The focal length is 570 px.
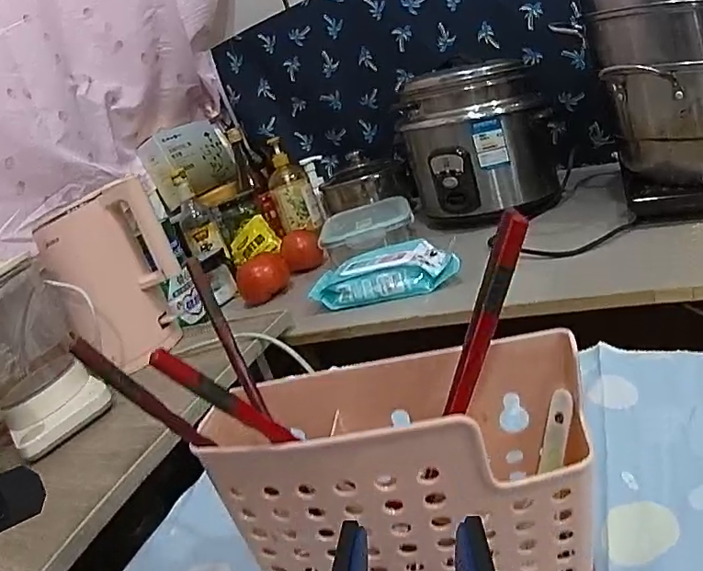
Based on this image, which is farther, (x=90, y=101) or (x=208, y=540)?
(x=90, y=101)

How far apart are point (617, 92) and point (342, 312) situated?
0.490 metres

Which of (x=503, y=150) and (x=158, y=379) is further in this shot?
(x=503, y=150)

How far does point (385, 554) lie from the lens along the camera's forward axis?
251 millimetres

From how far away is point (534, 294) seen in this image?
60.7cm

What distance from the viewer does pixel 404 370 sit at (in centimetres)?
28.5

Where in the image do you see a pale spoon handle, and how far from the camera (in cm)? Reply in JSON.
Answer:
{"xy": [558, 429], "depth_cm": 27.1}

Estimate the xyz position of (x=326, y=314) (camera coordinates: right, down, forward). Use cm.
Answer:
(-3.3, 3.8, 75.4)

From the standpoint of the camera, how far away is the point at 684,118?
633 millimetres

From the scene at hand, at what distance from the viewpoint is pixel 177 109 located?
1210 mm

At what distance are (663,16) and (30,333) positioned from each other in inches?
36.98

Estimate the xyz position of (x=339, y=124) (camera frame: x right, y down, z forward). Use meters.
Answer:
(-0.032, -0.366, 1.260)

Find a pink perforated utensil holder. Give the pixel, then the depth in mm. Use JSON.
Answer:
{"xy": [406, 498], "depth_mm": 237}

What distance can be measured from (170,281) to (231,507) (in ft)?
2.111

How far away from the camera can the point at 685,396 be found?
15.30 inches

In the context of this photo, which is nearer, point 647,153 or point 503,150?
point 647,153

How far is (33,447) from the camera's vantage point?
0.566 m

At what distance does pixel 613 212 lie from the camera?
0.803 m

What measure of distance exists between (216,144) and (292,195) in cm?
30.2
